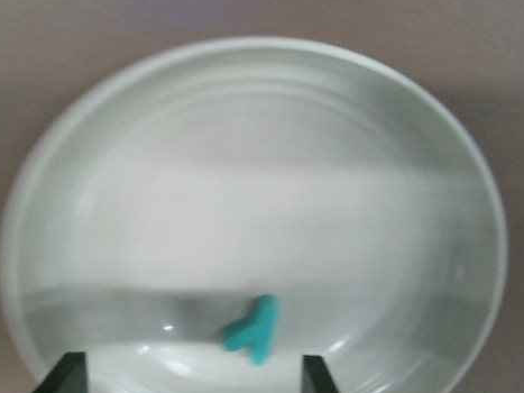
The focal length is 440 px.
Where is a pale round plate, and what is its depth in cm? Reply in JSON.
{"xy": [235, 171], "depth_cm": 17.8}
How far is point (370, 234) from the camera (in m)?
0.188
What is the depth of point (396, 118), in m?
0.162
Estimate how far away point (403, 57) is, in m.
0.167
